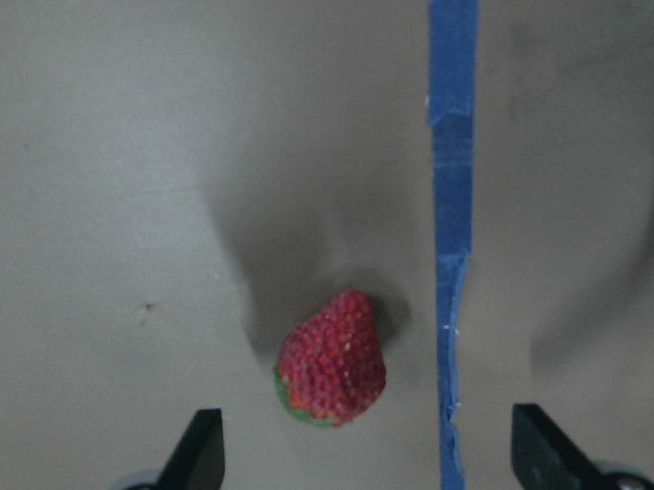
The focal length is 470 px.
Operator: Tell the distance of the fingers tips to the strawberry. Report lengths in centimeters. No need to be exact.
Robot: roughly 4 centimeters
